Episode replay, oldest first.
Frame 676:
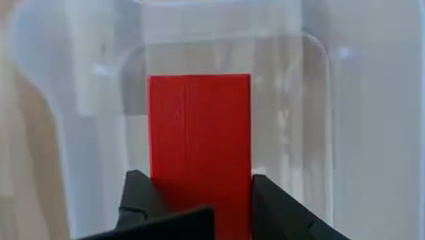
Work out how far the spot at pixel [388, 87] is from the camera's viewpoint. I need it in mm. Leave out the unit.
185
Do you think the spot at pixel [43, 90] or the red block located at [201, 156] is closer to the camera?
red block located at [201, 156]
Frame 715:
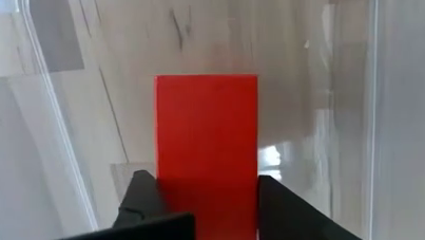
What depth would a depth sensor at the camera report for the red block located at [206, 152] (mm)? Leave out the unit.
96
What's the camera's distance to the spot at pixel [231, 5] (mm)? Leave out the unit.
116
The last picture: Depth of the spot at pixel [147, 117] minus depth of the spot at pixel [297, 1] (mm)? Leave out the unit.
20
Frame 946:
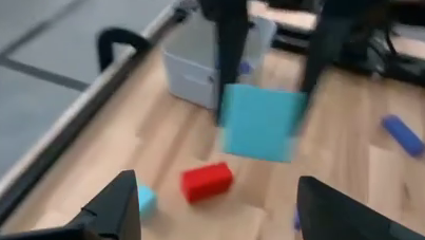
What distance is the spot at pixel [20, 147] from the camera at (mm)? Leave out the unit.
1552
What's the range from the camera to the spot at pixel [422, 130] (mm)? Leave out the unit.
562
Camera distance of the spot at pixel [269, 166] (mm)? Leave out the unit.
476
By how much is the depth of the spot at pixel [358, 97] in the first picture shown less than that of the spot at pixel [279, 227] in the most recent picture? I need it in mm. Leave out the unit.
222
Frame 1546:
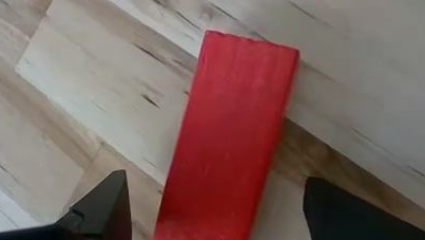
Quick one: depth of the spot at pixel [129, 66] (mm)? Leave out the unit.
123
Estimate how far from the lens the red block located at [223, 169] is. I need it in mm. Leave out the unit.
98
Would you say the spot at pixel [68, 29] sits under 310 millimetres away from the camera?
Yes.
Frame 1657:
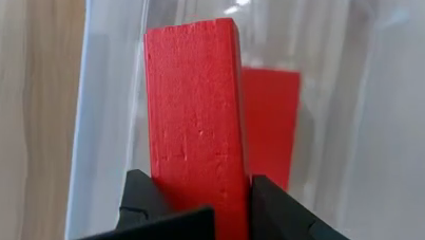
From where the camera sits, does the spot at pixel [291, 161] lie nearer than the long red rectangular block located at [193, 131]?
No.
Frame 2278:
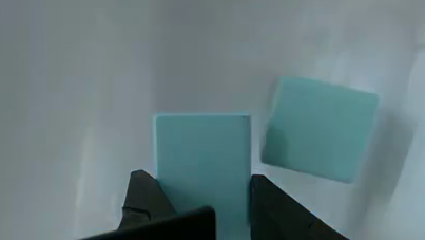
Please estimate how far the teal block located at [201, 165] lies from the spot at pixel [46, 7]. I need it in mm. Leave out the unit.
101
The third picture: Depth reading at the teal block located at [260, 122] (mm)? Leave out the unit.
139
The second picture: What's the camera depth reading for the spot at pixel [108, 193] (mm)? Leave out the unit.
147
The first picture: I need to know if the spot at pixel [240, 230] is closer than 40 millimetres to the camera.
No.
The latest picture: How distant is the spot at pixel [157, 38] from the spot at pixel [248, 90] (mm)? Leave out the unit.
42
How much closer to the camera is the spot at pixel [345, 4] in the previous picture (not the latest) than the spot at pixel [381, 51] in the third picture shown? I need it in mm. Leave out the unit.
478
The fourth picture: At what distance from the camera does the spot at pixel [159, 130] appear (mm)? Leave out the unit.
120
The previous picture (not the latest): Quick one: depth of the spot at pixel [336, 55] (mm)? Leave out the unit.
178
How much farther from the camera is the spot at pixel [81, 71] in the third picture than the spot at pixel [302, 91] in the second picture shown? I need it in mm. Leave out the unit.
1858
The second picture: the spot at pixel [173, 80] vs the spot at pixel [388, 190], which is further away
spot at pixel [388, 190]
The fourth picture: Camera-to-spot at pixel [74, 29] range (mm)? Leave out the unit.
130
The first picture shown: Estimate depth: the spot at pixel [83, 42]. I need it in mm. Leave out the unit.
195
